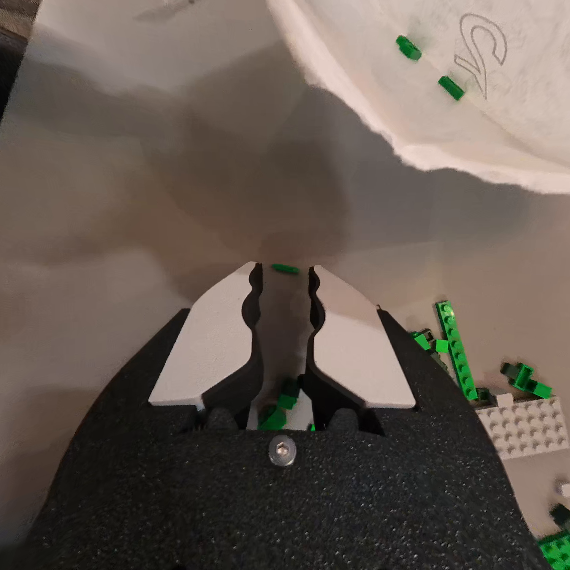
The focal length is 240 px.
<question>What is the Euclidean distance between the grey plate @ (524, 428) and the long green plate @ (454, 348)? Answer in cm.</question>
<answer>6.3</answer>
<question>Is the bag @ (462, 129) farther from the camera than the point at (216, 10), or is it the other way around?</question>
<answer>point at (216, 10)</answer>
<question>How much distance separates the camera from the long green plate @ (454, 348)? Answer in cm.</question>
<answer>15.4</answer>
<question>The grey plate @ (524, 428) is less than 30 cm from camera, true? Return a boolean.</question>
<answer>True</answer>
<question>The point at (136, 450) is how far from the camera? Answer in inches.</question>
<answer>2.1</answer>
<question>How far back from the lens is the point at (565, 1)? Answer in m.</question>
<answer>0.107</answer>
